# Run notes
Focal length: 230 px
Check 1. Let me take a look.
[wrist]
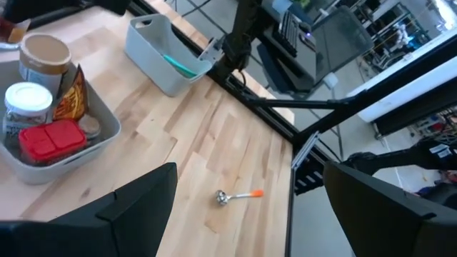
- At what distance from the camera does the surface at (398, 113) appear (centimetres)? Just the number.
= 386.5
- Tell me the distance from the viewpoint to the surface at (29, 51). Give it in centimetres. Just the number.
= 31.3
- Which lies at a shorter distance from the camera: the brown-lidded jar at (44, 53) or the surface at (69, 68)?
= brown-lidded jar at (44, 53)
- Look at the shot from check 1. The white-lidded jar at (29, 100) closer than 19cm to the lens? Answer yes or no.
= No.
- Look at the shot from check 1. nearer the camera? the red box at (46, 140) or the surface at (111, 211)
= surface at (111, 211)
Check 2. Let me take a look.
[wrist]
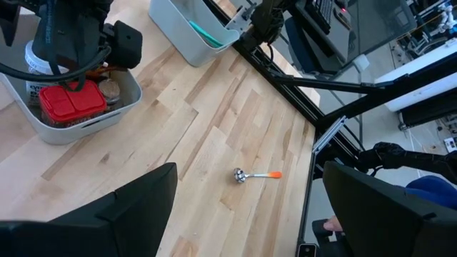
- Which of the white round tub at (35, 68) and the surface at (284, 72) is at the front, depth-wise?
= white round tub at (35, 68)
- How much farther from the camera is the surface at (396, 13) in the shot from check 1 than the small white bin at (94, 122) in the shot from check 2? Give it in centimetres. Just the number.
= 391.9
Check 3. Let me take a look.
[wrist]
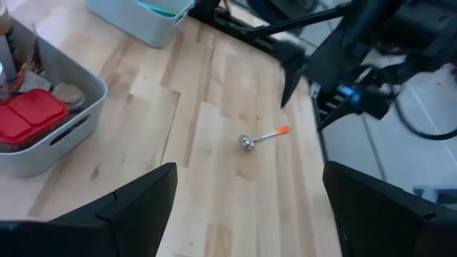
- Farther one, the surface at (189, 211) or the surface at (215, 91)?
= surface at (215, 91)
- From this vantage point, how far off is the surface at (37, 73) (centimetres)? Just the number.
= 28.8
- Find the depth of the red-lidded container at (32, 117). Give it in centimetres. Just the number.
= 23.8
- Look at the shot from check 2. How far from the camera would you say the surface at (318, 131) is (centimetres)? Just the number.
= 78.6
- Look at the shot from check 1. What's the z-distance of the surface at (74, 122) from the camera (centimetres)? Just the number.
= 33.3
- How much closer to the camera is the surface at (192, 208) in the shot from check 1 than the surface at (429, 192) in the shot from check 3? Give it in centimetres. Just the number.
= 88.5
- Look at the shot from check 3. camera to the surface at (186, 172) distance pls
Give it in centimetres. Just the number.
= 37.9
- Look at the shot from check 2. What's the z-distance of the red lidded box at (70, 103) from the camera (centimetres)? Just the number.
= 28.6
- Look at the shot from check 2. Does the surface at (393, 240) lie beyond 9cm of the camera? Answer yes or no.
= No.
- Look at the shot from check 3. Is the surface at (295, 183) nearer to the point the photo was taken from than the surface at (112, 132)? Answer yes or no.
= No.
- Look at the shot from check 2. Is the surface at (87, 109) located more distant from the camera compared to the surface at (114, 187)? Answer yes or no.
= No.
